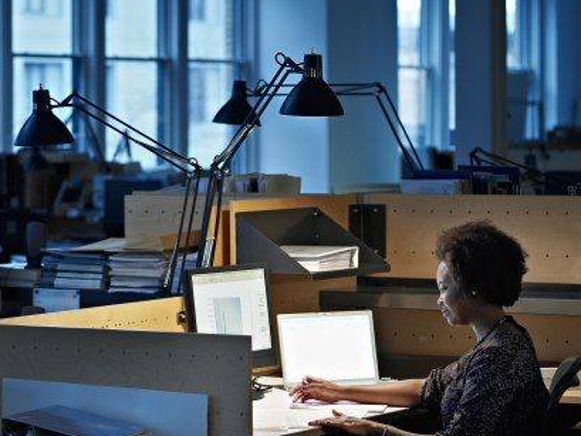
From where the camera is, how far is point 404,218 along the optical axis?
529 centimetres

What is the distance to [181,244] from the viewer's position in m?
5.05

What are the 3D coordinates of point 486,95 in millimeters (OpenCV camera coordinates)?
(1033, -644, 8022)

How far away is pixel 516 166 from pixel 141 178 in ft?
16.0

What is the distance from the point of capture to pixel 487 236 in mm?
4239

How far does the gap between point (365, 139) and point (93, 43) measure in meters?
3.00

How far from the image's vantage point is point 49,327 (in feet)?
12.5

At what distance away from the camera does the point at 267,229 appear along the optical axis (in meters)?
5.03

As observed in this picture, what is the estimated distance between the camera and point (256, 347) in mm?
4756

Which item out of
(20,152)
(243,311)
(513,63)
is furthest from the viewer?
(513,63)

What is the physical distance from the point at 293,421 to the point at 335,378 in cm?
77

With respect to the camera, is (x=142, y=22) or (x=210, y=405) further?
(x=142, y=22)

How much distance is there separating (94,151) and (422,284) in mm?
7499

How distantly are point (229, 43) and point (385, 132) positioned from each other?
1781 millimetres

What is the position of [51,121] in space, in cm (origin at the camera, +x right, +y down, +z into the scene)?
(-82, -33, 518)

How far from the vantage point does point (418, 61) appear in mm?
16809

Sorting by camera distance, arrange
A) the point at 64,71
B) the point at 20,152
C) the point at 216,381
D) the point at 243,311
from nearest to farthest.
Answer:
the point at 216,381, the point at 243,311, the point at 20,152, the point at 64,71

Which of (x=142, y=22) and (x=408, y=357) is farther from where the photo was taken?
(x=142, y=22)

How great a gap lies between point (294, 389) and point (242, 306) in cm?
31

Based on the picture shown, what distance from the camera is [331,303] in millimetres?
5216

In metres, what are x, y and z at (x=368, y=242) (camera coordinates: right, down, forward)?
(0.27, 0.09, 5.31)

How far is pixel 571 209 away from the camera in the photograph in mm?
5093

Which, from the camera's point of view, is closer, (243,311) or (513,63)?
(243,311)
